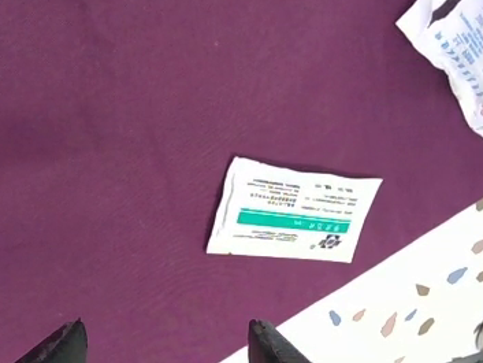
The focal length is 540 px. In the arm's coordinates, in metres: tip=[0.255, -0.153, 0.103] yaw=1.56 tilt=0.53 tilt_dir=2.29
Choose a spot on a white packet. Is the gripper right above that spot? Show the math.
White packet: at (482, 43)
Where the gripper would land: (89, 203)
Error right in the picture ≈ 0.205 m
Error up in the picture ≈ 0.053 m
Picture right, in the arm's axes = (cos(yaw), sin(yaw)) = (cos(1.56), sin(1.56)) = (0.011, 1.000)
Picture up, in the arm's axes = (-sin(yaw), cos(yaw)) = (-1.000, 0.011)
Move = error right · picture right + error up · picture up = 0.205 · (0.011, 1.000) + 0.053 · (-1.000, 0.011) = (-0.051, 0.206) m
Target = tip + move = (0.255, -0.153) + (-0.051, 0.206) = (0.204, 0.053) m
Distance to move = √((-0.051)² + 0.206²) = 0.212 m
Lined up (within 0.02 m)? 0.212 ≥ 0.02, so no
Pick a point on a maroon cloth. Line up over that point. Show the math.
Maroon cloth: at (7, 97)
Where the gripper would land: (89, 203)
Error right in the picture ≈ -0.025 m
Error up in the picture ≈ 0.046 m
Picture right, in the arm's axes = (cos(yaw), sin(yaw)) = (cos(1.56), sin(1.56)) = (0.011, 1.000)
Picture up, in the arm's axes = (-sin(yaw), cos(yaw)) = (-1.000, 0.011)
Move = error right · picture right + error up · picture up = -0.025 · (0.011, 1.000) + 0.046 · (-1.000, 0.011) = (-0.046, -0.024) m
Target = tip + move = (0.255, -0.153) + (-0.046, -0.024) = (0.209, -0.177) m
Distance to move = √((-0.046)² + (-0.024)²) = 0.052 m
Lined up to begin with (within 0.02 m)? 0.052 ≥ 0.02, so no
